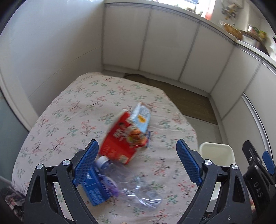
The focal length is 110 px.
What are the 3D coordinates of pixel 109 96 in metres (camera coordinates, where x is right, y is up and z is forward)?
(-0.109, 0.062, 0.400)

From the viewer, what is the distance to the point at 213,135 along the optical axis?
69.1cm

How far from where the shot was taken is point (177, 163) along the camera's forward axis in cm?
27.3

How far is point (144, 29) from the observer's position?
673 mm

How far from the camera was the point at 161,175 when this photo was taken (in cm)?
24.7

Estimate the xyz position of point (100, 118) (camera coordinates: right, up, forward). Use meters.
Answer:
(-0.125, -0.018, 0.340)

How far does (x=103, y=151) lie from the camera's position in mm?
243

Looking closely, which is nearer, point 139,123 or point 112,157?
point 112,157

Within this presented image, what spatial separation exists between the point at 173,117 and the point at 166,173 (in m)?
0.221

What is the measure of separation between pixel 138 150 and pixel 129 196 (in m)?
0.132

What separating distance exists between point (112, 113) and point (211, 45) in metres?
0.955

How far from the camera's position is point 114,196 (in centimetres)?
19.3

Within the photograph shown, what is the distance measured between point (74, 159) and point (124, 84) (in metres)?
0.426

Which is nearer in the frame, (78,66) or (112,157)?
(112,157)

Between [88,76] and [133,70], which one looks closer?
[88,76]

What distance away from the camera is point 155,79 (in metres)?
1.030

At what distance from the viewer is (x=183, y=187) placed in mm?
222
